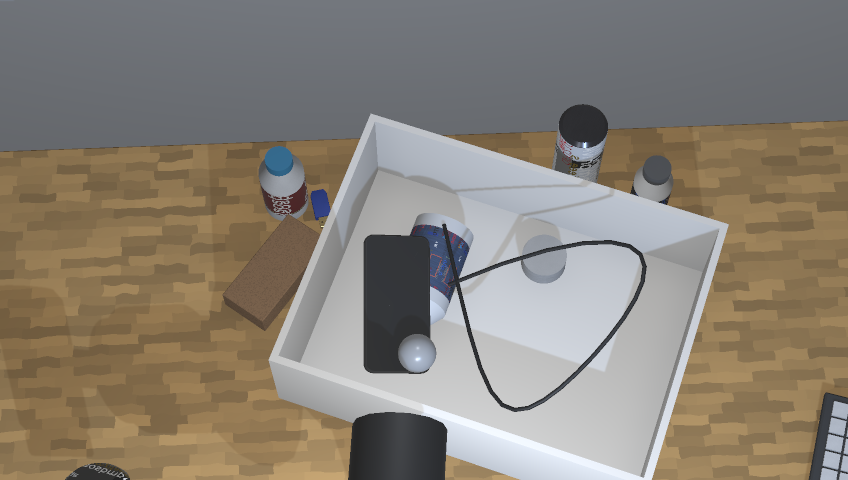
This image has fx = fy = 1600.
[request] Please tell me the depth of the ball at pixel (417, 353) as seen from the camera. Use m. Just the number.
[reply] 1.64
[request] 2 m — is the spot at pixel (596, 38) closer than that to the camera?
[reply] No
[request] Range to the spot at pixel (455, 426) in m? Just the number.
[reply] 1.61
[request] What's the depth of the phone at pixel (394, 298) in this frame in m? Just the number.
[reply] 1.69
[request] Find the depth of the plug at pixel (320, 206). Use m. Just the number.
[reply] 1.82
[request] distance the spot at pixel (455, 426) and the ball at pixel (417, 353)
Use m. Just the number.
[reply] 0.09
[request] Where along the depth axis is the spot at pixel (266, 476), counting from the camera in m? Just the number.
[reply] 1.70
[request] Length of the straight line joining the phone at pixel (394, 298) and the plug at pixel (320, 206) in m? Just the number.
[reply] 0.18
